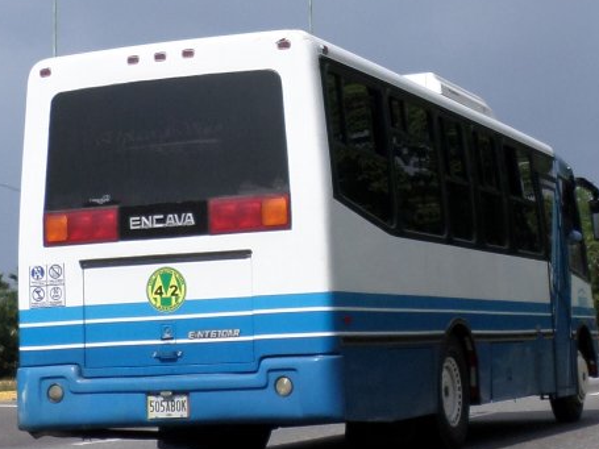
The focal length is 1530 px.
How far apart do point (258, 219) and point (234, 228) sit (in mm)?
200

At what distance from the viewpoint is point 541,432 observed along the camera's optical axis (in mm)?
16347

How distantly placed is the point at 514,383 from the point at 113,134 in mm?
5701

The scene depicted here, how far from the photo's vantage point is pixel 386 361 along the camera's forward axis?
39.6ft

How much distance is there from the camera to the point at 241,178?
37.5 ft

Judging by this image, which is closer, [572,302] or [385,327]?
[385,327]

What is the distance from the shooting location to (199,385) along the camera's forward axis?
11.2 metres

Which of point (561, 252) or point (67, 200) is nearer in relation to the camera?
point (67, 200)

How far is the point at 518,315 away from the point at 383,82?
4.21 metres

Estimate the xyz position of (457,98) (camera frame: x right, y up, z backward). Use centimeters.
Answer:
(161, 129, -1564)

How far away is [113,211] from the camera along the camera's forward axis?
11.7 m

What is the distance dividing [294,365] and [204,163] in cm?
169

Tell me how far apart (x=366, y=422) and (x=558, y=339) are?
6513 millimetres

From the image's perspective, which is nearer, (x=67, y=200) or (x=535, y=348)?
(x=67, y=200)

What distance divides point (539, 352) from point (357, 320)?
5.71 m

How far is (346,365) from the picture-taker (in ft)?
36.8

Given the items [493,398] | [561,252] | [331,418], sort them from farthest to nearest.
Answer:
[561,252] → [493,398] → [331,418]

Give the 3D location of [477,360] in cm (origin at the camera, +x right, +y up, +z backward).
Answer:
(165, -126, -1431)

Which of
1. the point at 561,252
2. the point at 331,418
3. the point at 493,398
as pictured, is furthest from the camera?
the point at 561,252

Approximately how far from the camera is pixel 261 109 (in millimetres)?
11474

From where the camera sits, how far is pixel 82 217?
1187cm

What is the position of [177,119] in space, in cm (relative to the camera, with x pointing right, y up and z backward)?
(-94, 81, -1173)

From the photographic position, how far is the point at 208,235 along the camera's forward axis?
11.4 m
